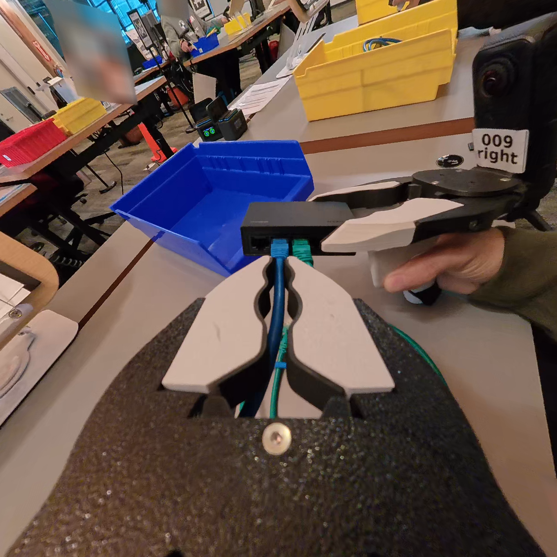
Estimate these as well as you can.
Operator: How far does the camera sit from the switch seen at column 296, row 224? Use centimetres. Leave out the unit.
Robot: 16.2
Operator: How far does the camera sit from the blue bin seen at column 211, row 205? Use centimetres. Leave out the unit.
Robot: 51.0
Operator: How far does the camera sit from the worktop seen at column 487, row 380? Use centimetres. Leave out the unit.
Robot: 19.3
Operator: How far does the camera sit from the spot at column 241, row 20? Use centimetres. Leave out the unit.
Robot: 260.7
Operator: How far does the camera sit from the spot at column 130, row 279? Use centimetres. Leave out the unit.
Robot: 44.5
